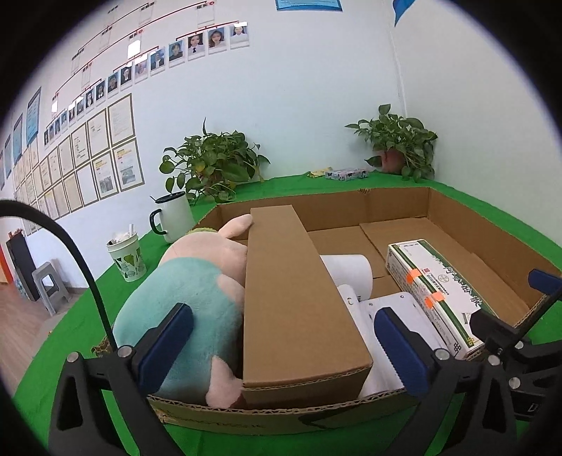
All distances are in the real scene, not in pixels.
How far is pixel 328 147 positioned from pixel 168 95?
1031mm

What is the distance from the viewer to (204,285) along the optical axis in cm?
13.2

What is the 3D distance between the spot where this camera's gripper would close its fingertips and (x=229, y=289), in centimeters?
3.6

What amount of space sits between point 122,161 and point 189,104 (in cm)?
62.7

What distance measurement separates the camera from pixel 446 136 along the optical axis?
0.69 meters

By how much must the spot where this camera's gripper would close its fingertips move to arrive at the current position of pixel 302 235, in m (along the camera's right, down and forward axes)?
(0.020, -0.042, 0.080)

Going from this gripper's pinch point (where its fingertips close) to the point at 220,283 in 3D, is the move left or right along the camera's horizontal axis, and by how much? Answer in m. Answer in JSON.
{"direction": "left", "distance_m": 0.042}

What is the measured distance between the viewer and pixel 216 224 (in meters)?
0.38

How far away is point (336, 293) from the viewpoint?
0.13 m

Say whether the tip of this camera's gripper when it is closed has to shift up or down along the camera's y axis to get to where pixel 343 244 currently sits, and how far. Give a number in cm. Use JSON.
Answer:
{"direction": "up", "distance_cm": 3.3}

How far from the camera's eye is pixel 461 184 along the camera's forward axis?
2.251 ft

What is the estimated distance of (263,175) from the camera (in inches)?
46.74

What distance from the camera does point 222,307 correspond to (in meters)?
0.12

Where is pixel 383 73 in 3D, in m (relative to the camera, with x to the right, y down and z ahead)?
(0.603, -1.020, 0.892)

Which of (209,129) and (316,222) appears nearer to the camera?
(316,222)

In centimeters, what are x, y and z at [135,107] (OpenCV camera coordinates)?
(-95.6, -88.3, 94.9)

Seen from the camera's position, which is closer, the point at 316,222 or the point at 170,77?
the point at 316,222

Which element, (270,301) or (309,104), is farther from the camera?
(309,104)

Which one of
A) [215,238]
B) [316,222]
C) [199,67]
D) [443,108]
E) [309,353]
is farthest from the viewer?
[199,67]

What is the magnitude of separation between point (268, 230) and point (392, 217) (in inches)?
12.40

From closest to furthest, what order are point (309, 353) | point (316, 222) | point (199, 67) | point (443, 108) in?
point (309, 353), point (316, 222), point (443, 108), point (199, 67)

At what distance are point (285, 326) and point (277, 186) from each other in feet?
2.86

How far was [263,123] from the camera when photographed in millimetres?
1058

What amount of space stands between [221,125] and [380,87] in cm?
97.2

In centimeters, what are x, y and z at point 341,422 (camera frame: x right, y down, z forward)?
(3.2, 9.6, 8.3)

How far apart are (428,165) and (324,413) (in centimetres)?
112.8

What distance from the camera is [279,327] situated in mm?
106
